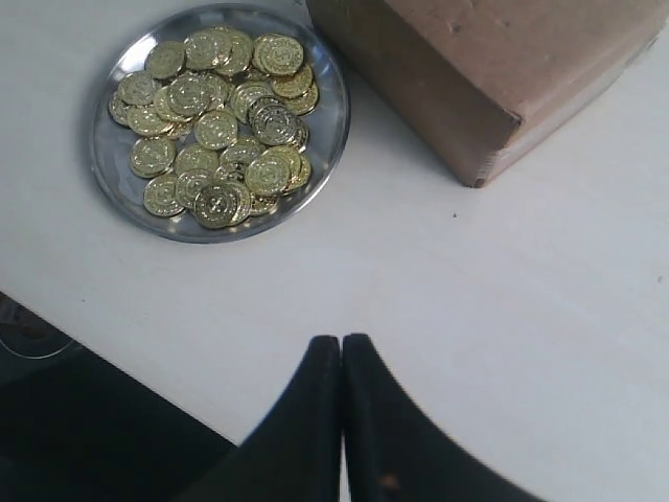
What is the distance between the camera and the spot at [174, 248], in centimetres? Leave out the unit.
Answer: 37.7
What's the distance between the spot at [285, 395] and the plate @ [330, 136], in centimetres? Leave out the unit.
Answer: 31.1
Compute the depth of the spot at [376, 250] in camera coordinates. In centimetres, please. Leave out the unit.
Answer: 36.3
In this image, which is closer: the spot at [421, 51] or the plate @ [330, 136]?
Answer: spot at [421, 51]
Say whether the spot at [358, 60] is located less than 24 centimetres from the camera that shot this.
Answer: nope
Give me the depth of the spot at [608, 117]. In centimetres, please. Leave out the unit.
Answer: 37.7
